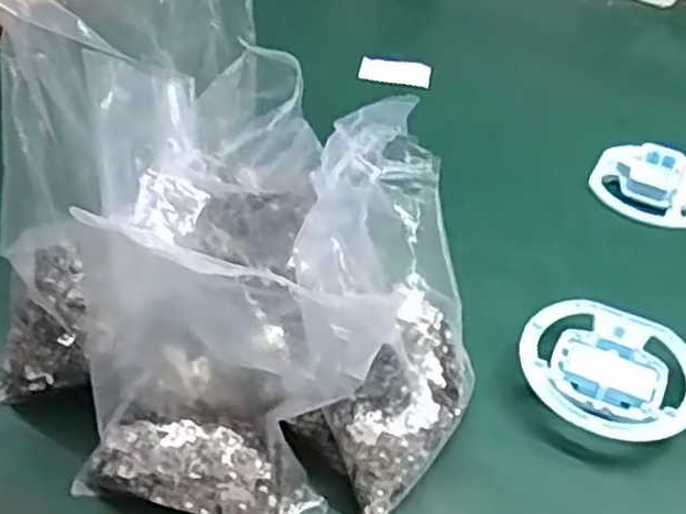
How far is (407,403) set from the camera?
1.318ft

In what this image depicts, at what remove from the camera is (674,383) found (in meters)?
0.465

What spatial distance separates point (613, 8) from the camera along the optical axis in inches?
37.67

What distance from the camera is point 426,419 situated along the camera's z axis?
401mm

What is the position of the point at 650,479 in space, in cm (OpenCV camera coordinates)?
(17.2, 12.4, 43.5)

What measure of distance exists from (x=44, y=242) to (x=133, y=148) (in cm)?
6.9

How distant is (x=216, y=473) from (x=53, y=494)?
86 mm

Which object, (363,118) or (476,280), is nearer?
(363,118)

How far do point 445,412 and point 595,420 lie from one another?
9.1 centimetres

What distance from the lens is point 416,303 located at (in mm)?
438

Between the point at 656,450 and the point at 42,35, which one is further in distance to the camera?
the point at 656,450

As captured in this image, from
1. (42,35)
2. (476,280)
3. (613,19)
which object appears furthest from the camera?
(613,19)

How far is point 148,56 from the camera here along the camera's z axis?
41.3 cm

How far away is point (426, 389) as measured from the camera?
1.339 feet

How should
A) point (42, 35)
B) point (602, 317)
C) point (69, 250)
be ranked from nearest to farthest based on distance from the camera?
point (42, 35)
point (69, 250)
point (602, 317)

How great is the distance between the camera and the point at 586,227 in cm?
83.3

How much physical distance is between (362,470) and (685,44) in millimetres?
742

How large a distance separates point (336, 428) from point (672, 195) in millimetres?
370

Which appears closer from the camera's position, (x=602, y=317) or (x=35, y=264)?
(x=35, y=264)

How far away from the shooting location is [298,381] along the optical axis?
1.334ft

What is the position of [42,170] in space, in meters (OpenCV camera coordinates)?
(-0.148, -0.043, 0.394)

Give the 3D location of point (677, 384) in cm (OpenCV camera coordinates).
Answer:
(20.0, 7.6, 46.5)

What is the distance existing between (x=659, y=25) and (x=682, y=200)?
402mm
